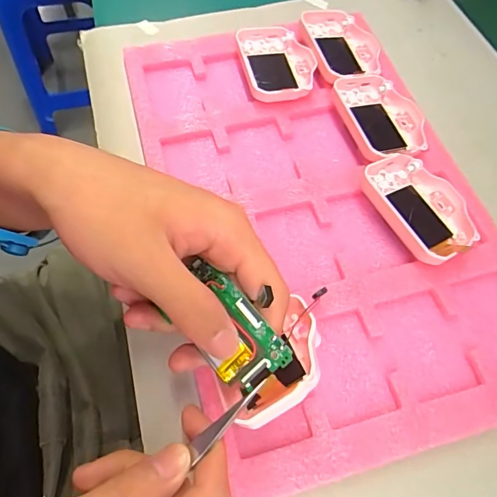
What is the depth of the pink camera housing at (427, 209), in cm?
30.8
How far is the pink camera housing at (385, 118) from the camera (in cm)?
35.1
